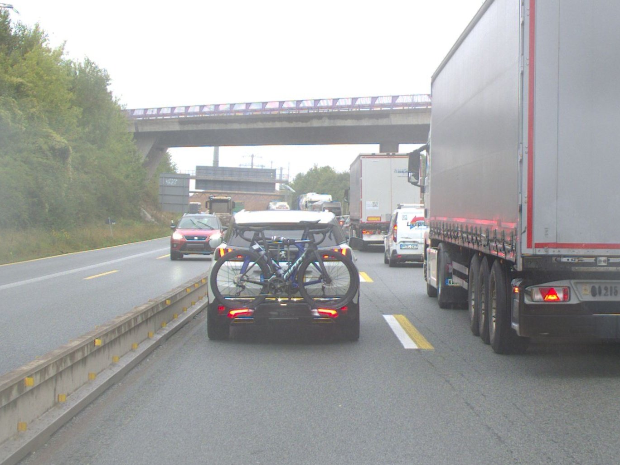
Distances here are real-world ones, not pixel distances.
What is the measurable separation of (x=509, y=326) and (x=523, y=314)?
311cm

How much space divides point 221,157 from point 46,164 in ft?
176

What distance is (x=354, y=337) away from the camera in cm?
1833

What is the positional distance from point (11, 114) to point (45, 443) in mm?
60707

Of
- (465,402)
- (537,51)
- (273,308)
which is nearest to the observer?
(465,402)

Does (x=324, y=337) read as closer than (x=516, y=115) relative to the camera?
No

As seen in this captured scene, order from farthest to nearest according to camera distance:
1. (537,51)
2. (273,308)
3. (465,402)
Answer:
(273,308) → (537,51) → (465,402)

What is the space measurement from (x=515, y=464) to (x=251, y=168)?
812cm

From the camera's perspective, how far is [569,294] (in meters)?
14.0

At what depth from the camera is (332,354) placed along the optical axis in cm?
1701

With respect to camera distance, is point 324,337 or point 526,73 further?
point 324,337

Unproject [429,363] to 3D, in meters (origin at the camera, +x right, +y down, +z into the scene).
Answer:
(1.24, 1.34, 16.03)

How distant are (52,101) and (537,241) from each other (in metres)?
66.3

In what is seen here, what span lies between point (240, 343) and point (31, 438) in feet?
24.8

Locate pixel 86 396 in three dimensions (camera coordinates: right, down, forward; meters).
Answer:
(-1.67, 1.22, 11.63)

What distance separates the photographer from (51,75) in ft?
244

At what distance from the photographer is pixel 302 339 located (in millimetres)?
17045

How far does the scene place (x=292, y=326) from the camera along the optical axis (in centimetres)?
1773

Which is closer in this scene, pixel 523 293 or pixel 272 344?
pixel 523 293

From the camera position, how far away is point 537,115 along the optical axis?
13982 mm

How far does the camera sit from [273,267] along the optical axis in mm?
17145

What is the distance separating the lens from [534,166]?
45.8 ft

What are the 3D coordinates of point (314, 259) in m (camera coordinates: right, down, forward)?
(0.05, 0.30, 16.95)
